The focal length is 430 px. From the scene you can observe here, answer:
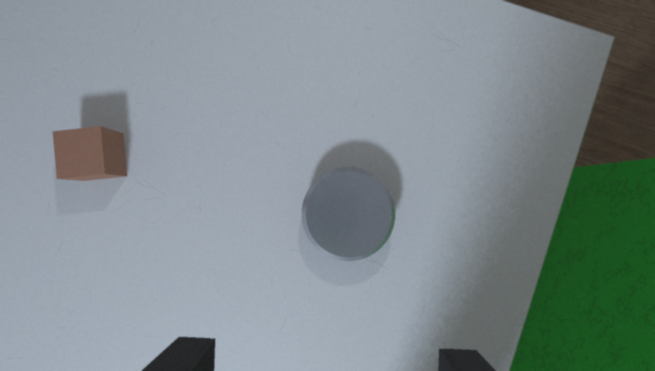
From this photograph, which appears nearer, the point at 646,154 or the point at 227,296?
the point at 227,296

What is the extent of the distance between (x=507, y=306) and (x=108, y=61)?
18.00 inches

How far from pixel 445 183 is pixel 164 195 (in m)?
0.275

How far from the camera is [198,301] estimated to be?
41.4 cm

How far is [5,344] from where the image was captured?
41.2cm

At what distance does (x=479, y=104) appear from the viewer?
16.52 inches

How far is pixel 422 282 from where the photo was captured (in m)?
0.415

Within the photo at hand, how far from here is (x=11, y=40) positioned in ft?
1.378

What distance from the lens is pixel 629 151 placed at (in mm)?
1300

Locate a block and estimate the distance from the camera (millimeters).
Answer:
(89, 154), 375 millimeters

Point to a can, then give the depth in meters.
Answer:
(348, 213), 0.381 meters

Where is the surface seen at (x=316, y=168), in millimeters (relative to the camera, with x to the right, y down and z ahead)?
(-11, -17, 417)

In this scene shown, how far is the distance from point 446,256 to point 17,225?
0.419m

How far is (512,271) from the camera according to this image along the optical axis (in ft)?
1.362

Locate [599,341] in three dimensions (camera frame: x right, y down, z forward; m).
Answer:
(0.477, 0.273, 0.747)

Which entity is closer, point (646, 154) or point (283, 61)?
point (283, 61)

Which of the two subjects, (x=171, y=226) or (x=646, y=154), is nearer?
(x=171, y=226)

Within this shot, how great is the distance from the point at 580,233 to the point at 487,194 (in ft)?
2.039

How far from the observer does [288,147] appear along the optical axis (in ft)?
1.371
